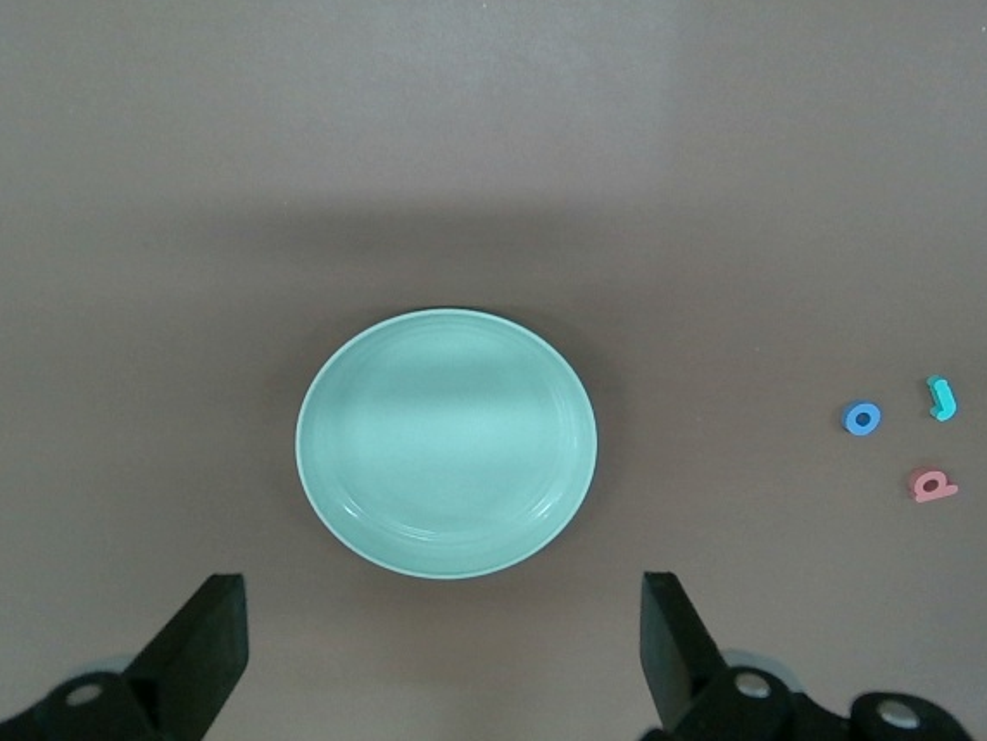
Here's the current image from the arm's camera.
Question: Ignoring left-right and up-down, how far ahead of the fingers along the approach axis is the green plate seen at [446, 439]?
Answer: Approximately 0.295 metres

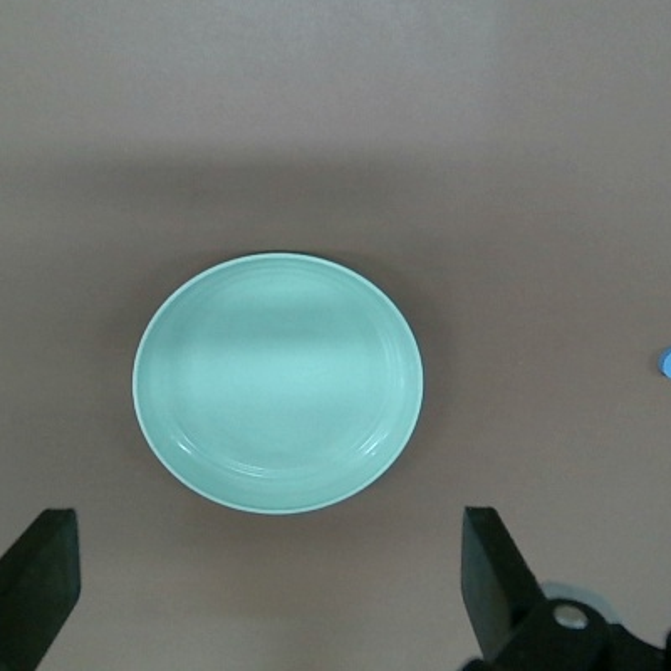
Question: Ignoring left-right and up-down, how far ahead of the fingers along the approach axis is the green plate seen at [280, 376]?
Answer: Approximately 0.298 metres

